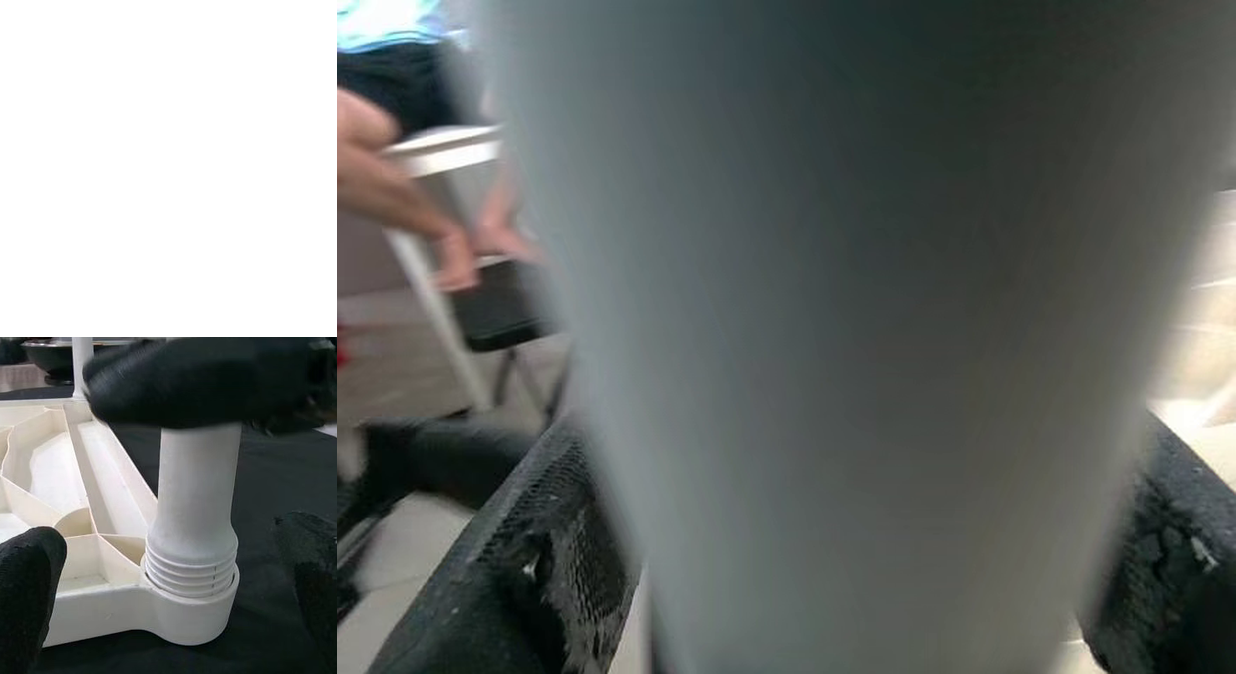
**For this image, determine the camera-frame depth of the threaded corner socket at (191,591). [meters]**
Around 0.179 m.

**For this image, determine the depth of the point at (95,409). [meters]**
Around 0.098 m.

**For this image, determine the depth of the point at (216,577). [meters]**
Around 0.178 m.

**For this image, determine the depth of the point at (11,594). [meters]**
Around 0.066 m.

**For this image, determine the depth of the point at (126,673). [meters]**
Around 0.167 m.

